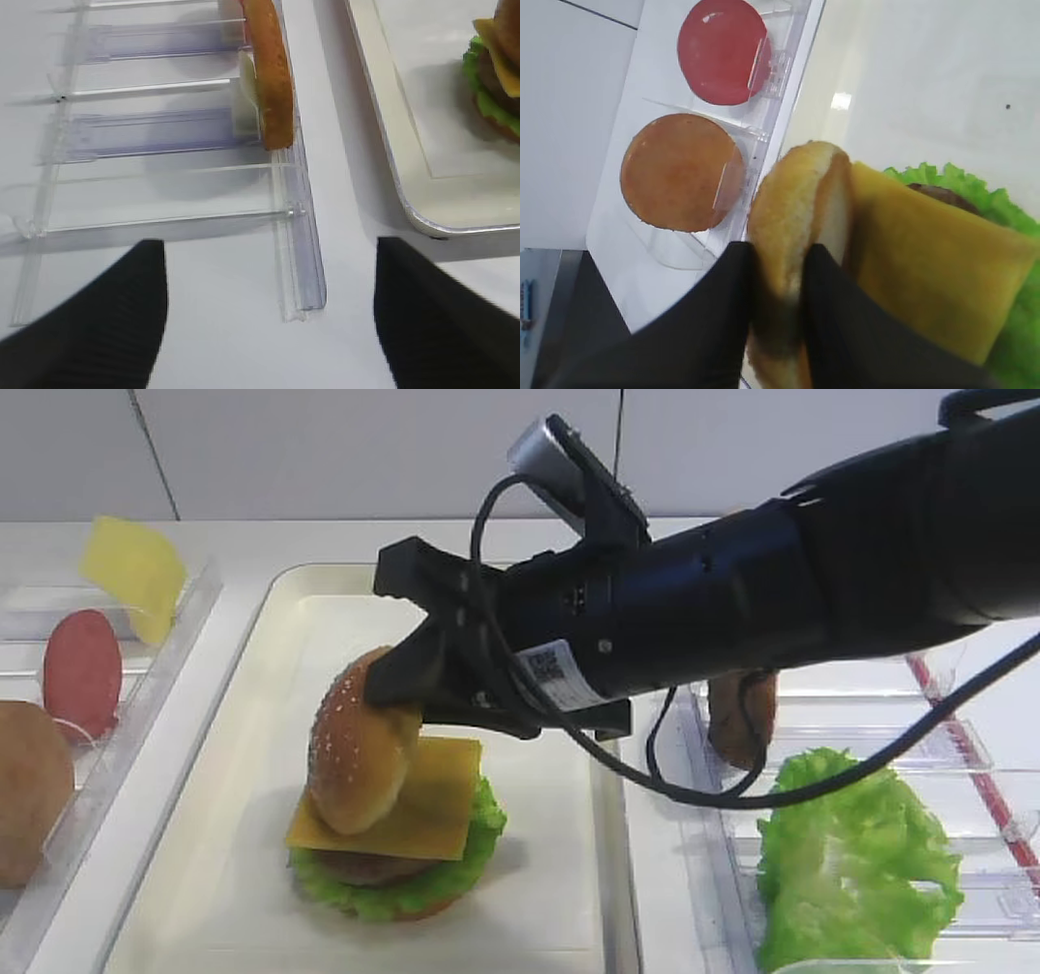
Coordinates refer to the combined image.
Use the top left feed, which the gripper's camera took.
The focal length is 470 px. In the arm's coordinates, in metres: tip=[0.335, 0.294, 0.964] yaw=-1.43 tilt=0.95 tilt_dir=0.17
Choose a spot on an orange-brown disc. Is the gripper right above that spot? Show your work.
Orange-brown disc: at (269, 74)
Spot straight below the gripper: (278, 384)
Gap right in the image ≈ -0.002 m
Gap up in the image ≈ 0.152 m
Image right, in the arm's axes = (cos(yaw), sin(yaw)) = (cos(-1.43), sin(-1.43)) = (0.140, -0.990)
Image up, in the arm's axes = (-sin(yaw), cos(yaw)) = (0.990, 0.140)
Move = gap right × image right + gap up × image up = -0.002 × (0.140, -0.990) + 0.152 × (0.990, 0.140) = (0.150, 0.023) m
Goal = tip + move = (0.335, 0.294) + (0.150, 0.023) = (0.485, 0.317) m
Length of the move = √(0.150² + 0.023²) = 0.152 m
Lined up (within 0.02 m)? 0.152 ≥ 0.02, so no
